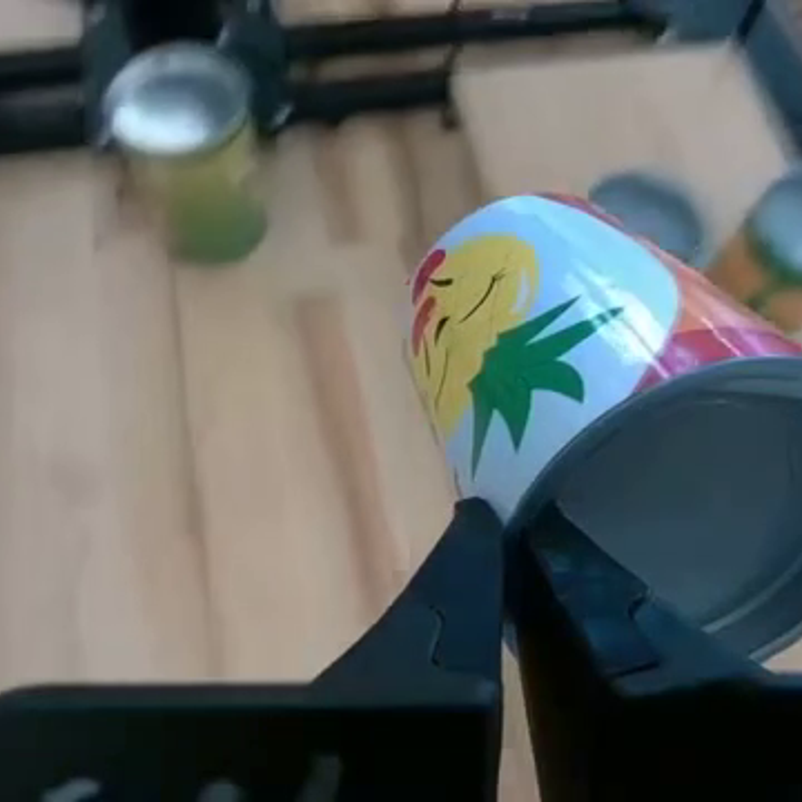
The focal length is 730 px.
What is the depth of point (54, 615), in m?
0.349
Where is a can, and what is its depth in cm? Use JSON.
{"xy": [181, 90], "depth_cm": 36.7}
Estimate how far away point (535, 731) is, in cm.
8.6
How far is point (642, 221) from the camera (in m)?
0.360
